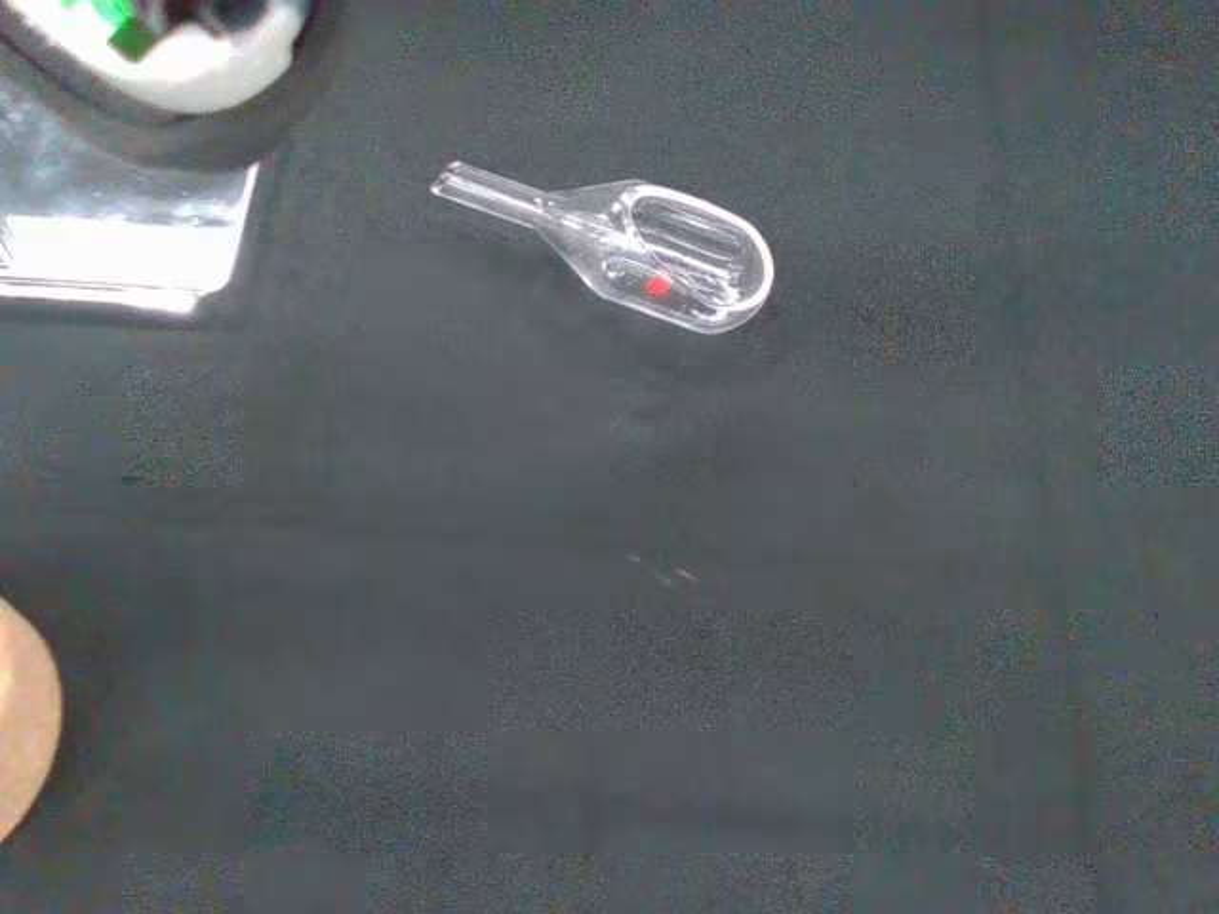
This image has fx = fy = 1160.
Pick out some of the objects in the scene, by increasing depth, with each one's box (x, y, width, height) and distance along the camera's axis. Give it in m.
- tan round object: [0, 600, 63, 244]; 0.267 m
- clear plastic scoop: [432, 164, 341, 169]; 0.342 m
- clear plastic container: [0, 78, 261, 240]; 0.356 m

